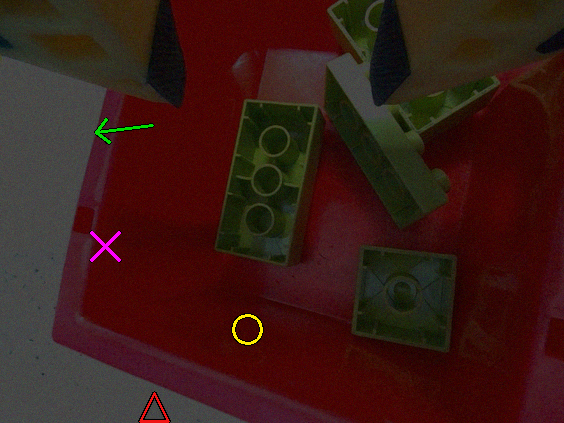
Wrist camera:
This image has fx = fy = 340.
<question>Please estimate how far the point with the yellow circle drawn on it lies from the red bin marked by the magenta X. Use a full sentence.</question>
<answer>The straight-line distance between the point with the yellow circle drawn on it and the red bin marked by the magenta X is 2 in.</answer>
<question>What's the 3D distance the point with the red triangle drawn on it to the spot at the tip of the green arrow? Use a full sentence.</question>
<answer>Measured in 3D, the distance from the point with the red triangle drawn on it to the spot at the tip of the green arrow is 6 in.</answer>
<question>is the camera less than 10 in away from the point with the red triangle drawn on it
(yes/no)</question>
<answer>Yes</answer>
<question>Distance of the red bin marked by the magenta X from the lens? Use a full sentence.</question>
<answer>From where the picture was taken, the red bin marked by the magenta X is about 4 in away.</answer>
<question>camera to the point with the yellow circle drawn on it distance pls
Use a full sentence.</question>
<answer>The point with the yellow circle drawn on it has a depth from the camera of 4 in.</answer>
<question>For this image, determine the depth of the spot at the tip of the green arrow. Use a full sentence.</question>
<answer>The range from the camera to the spot at the tip of the green arrow is 4 in.</answer>
